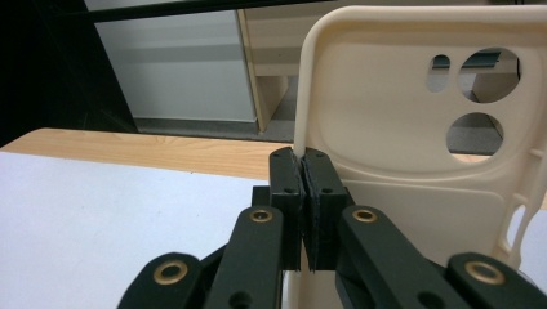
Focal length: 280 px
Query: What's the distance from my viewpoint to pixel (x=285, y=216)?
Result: I'd say 7.9 centimeters.
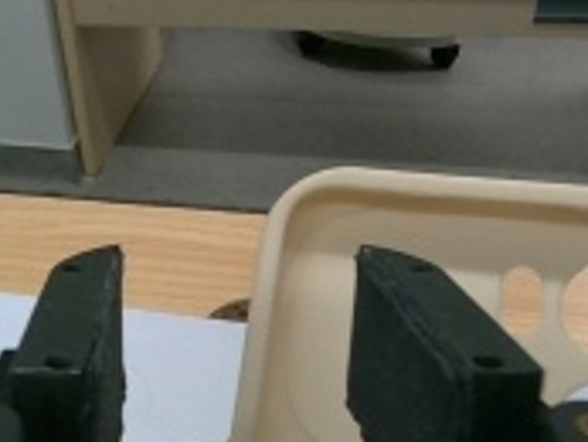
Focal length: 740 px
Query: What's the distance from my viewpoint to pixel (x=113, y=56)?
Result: I'd say 155.1 centimeters.
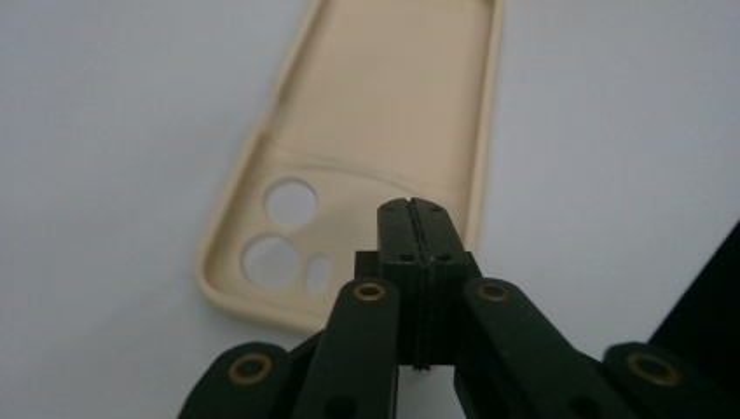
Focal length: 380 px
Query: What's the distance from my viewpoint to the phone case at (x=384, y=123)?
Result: I'd say 14.8 centimeters.
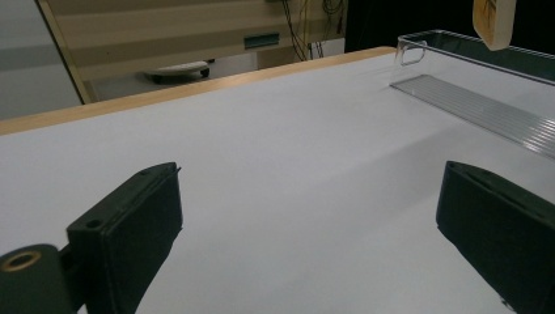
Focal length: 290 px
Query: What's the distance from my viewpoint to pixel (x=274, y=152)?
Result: I'd say 30.2 centimeters.
